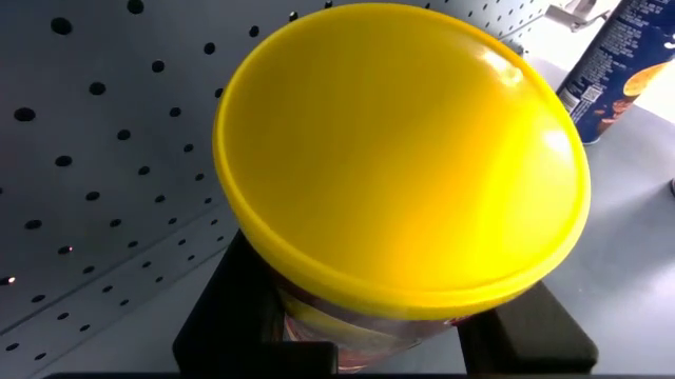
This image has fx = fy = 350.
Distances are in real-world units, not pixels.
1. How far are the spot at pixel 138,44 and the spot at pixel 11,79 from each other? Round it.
5 cm
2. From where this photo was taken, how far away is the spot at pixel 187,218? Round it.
That's 24 cm.
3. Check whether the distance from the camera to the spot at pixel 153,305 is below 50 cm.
Yes.
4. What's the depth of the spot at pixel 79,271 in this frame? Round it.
That's 21 cm.
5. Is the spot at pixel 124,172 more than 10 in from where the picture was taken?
No.
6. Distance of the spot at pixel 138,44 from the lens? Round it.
Estimated at 16 cm.
